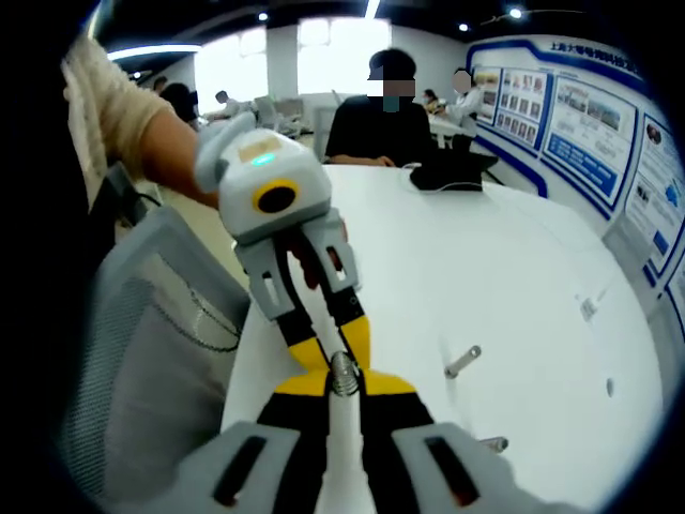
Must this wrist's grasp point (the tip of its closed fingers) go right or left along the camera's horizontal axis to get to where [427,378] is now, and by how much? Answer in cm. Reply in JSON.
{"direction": "right", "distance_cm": 8.2}

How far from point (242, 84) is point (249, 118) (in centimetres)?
496.1

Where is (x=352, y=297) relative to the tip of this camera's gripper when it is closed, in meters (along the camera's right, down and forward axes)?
(0.001, -0.039, 0.033)

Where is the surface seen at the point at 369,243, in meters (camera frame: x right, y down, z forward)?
(0.038, -0.035, 0.358)

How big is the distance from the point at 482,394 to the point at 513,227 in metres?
0.413

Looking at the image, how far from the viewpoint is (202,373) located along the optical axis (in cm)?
23.9

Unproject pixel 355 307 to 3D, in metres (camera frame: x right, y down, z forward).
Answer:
(0.007, 0.030, 0.157)

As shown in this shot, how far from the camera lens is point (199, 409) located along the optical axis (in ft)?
0.631

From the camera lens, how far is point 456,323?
0.832 ft

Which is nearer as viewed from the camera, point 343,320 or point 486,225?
point 343,320

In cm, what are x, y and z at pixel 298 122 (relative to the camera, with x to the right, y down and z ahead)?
(-56.2, -166.9, 221.5)

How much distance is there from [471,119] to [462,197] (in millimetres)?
2139

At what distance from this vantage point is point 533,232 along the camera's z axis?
0.416 metres

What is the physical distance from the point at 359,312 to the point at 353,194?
0.374 meters

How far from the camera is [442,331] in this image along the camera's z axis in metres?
0.247

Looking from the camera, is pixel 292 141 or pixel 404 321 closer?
pixel 292 141

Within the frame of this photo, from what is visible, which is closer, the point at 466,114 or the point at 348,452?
the point at 348,452

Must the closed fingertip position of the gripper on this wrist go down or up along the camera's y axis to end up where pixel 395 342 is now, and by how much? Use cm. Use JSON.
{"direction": "down", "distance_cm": 2.4}

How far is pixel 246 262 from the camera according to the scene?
0.508 ft

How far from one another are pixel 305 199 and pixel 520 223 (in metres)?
0.567

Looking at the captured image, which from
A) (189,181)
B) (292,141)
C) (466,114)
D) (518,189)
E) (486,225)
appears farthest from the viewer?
(518,189)

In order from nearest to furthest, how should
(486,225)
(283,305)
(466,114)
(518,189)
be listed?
(283,305)
(486,225)
(466,114)
(518,189)

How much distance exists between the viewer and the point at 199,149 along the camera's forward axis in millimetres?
110

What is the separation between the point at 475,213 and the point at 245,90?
191.86 inches

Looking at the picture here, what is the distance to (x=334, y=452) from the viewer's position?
0.152m

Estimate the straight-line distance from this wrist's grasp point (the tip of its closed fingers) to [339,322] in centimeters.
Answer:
3.6

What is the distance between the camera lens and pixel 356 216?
414 millimetres
